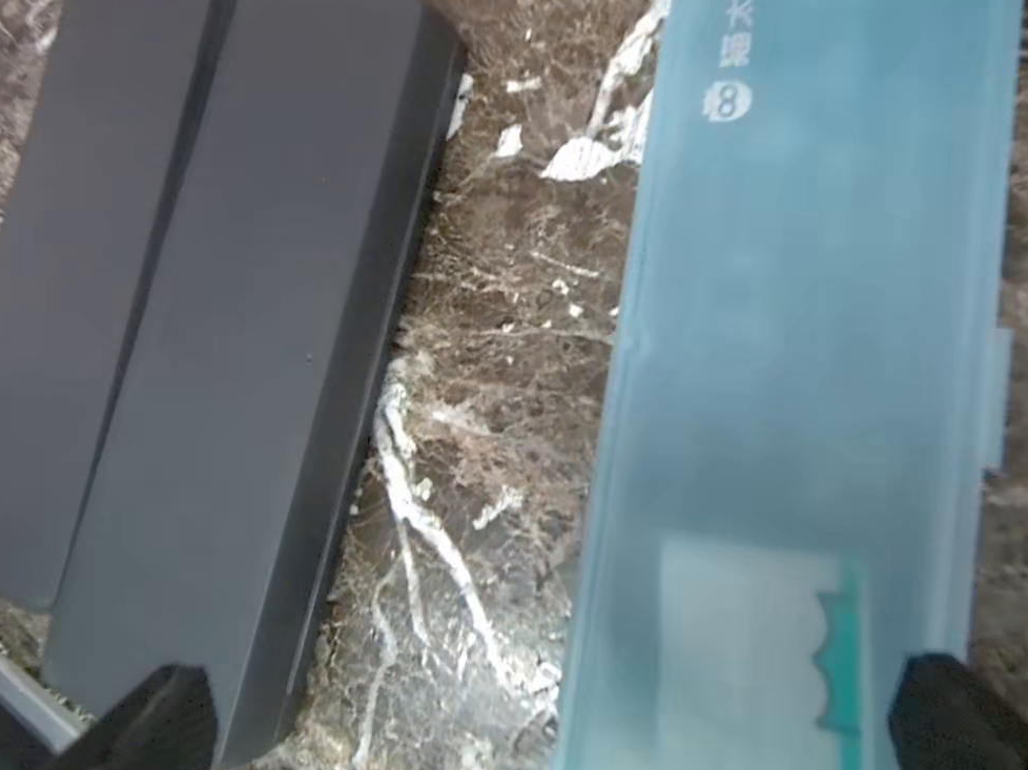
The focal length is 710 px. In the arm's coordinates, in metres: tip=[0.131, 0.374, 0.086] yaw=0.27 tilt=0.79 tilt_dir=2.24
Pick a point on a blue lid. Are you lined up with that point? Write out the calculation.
Blue lid: pixel (804, 396)
Spot straight below the gripper: (646, 635)
Gap right in the image: about 0.034 m
Gap up in the image: about 0.045 m
Image right, in the arm's axes = (cos(yaw), sin(yaw)) = (cos(0.27), sin(0.27)) = (0.964, 0.267)
Image up, in the arm's axes = (-sin(yaw), cos(yaw)) = (-0.267, 0.964)
Move = gap right * image right + gap up * image up = 0.034 * (0.964, 0.267) + 0.045 * (-0.267, 0.964) = (0.021, 0.052) m
New position = tip + move = (0.131, 0.374) + (0.021, 0.052) = (0.152, 0.426) m
Length of the move = sqrt(0.021^2 + 0.052^2) = 0.056 m
Lined up (within 0.02 m)? 0.056 >= 0.02, so no
